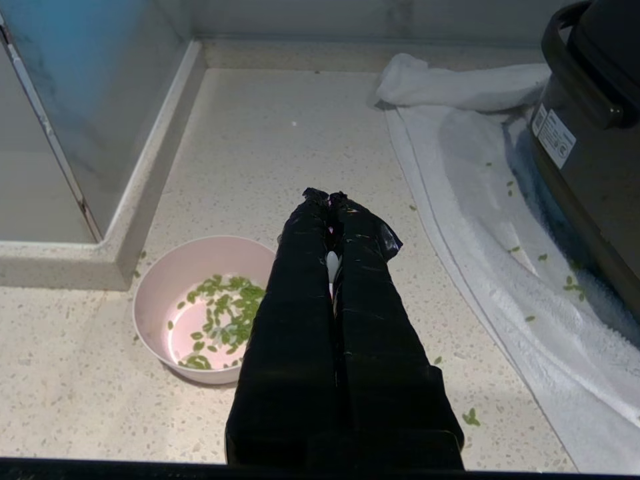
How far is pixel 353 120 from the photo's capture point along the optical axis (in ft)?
1.821

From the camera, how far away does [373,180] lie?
0.478 m

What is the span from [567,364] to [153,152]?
0.406m

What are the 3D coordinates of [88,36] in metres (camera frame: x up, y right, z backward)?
(0.149, -0.170, -0.306)

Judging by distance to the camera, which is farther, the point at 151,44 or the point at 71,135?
the point at 151,44

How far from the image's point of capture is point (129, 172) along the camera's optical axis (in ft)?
1.276

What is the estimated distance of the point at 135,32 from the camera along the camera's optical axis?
0.396 metres

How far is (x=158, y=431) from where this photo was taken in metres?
0.283

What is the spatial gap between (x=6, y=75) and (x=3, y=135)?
4.5 centimetres

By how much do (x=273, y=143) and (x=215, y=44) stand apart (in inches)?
8.61

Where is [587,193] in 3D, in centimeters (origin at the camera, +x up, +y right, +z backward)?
(3.7, 21.2, -36.3)

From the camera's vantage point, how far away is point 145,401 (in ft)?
0.970

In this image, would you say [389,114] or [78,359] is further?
[389,114]

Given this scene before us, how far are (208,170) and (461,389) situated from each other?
33.0cm

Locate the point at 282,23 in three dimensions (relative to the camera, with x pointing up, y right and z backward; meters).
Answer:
(0.304, -0.054, -0.610)

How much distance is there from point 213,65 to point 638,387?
0.609 m

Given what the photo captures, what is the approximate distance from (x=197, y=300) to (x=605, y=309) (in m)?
0.334

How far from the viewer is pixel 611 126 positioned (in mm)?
319

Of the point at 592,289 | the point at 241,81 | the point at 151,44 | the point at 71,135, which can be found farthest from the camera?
the point at 241,81

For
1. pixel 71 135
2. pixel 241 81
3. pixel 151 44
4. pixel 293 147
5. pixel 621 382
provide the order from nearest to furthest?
pixel 71 135, pixel 621 382, pixel 151 44, pixel 293 147, pixel 241 81

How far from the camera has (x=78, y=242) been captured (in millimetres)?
333

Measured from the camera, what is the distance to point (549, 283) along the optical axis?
1.275ft

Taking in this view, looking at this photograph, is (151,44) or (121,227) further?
(151,44)
